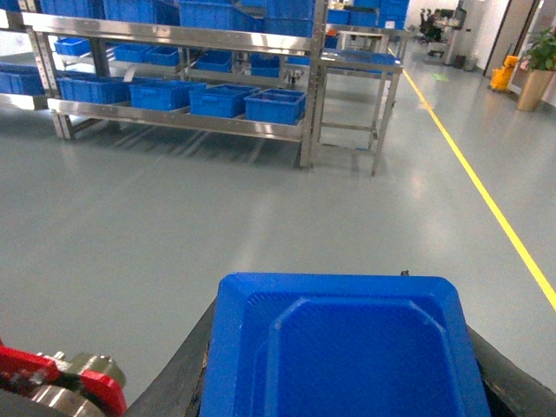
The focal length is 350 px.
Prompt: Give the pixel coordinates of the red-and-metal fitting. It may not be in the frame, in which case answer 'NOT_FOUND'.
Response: [52, 382]

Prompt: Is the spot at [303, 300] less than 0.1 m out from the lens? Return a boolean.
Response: True

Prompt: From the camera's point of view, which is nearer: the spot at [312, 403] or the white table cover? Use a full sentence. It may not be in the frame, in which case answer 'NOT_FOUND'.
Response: NOT_FOUND

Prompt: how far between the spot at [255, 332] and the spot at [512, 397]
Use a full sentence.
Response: The actual distance between the spot at [255, 332] and the spot at [512, 397] is close to 0.046 m.

